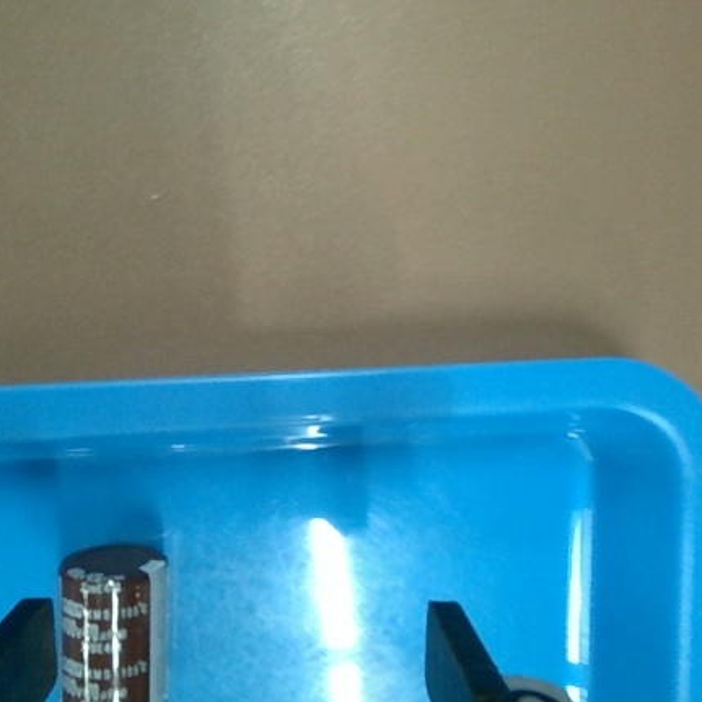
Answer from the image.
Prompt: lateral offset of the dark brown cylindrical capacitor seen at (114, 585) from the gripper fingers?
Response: 3.3 cm to the left.

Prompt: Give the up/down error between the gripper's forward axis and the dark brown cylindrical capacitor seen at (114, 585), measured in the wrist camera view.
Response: 1.3 cm up.

